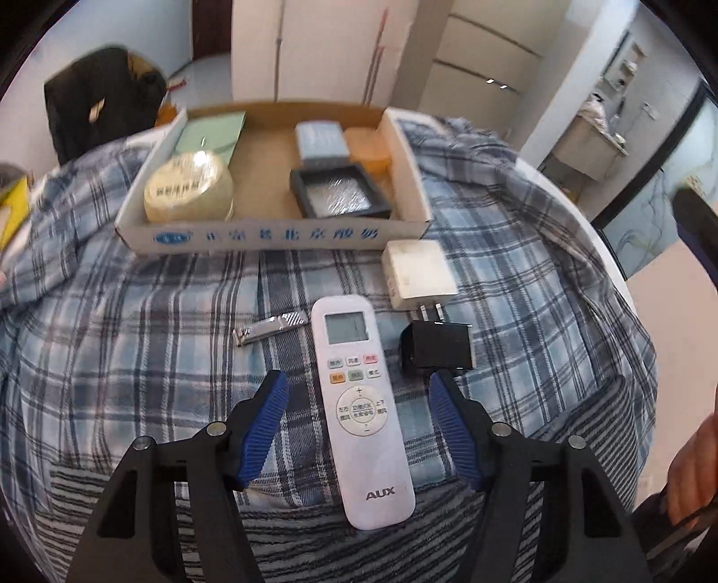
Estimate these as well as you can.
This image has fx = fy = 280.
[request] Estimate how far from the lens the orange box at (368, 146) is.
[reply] roughly 0.248 m
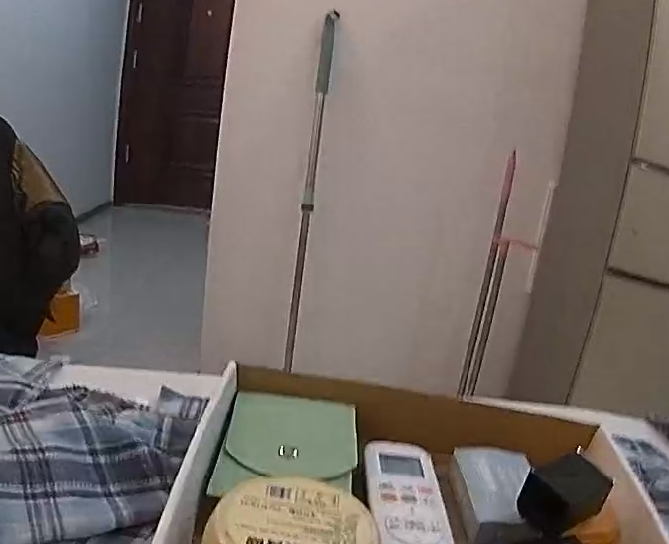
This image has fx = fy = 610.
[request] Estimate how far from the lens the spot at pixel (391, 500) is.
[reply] roughly 0.290 m
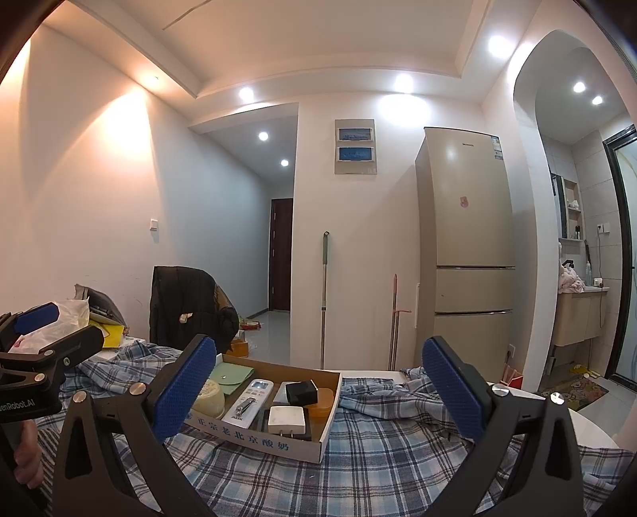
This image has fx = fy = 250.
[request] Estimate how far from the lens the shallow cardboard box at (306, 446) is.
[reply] roughly 0.212 m
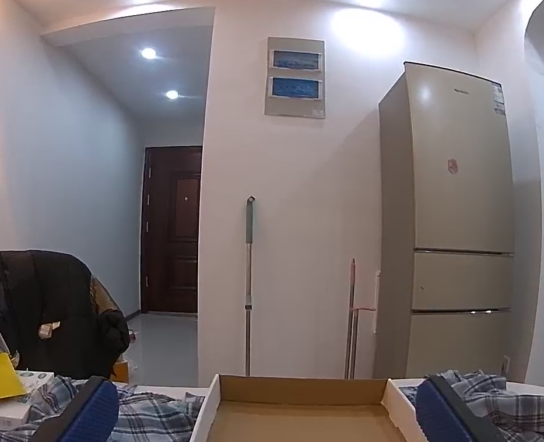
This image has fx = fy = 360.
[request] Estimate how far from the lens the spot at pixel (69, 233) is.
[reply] roughly 2.625 m
